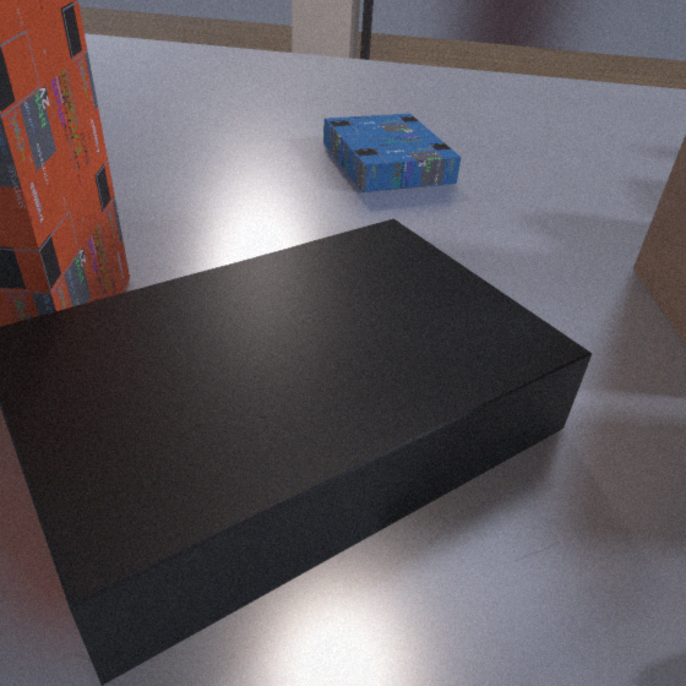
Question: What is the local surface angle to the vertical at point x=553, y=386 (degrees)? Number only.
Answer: 0

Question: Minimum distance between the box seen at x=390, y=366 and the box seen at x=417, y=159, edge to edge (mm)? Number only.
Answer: 127

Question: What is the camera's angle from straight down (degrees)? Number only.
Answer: 52

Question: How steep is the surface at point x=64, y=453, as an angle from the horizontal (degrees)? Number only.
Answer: 0

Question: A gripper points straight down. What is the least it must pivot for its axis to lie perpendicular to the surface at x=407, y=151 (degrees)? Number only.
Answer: 0

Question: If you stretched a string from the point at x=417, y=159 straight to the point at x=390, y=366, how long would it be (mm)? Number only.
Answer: 267

